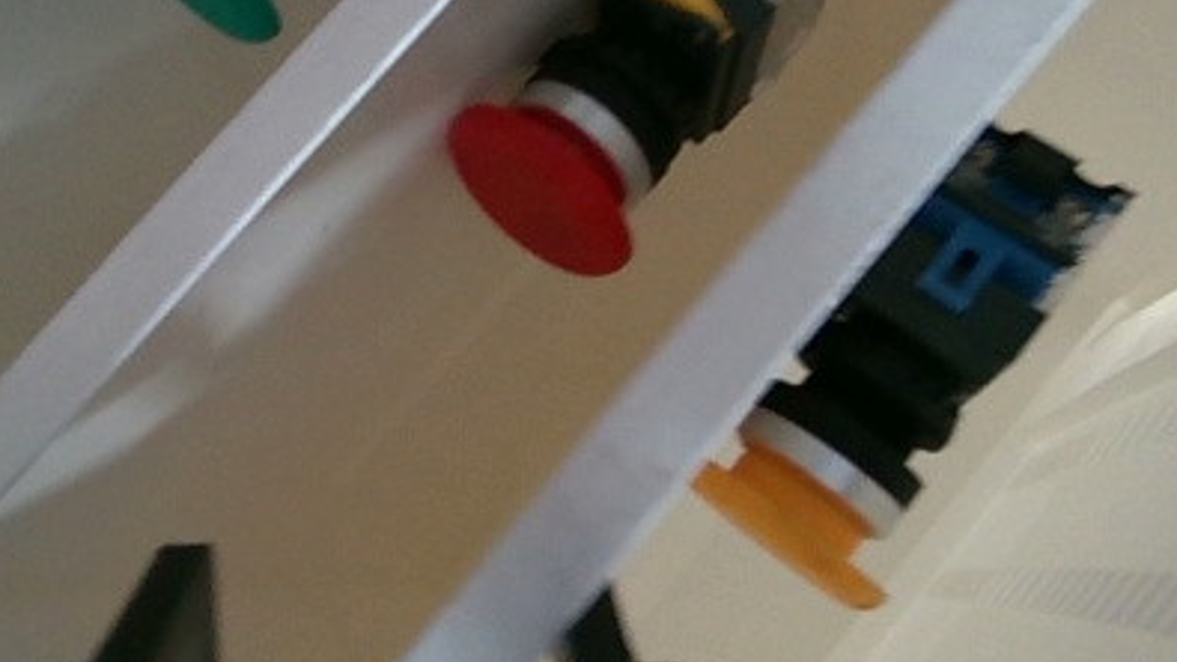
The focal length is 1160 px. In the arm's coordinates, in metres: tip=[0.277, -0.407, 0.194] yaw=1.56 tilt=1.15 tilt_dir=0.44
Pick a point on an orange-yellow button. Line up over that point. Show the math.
Orange-yellow button: at (895, 392)
Going straight down, the gripper lands at: (178, 387)
Error right in the image ≈ 0.087 m
Error up in the image ≈ -0.020 m
Image right, in the arm's axes = (cos(yaw), sin(yaw)) = (cos(1.56), sin(1.56)) = (0.011, 1.000)
Image up, in the arm's axes = (-sin(yaw), cos(yaw)) = (-1.000, 0.011)
Move = error right * image right + error up * image up = 0.087 * (0.011, 1.000) + (-0.020) * (-1.000, 0.011) = (0.021, 0.087) m
New position = tip + move = (0.277, -0.407) + (0.021, 0.087) = (0.298, -0.320) m
Distance to move = sqrt(0.021^2 + 0.087^2) = 0.089 m
Already lined up (within 0.02 m)? 0.089 >= 0.02, so no
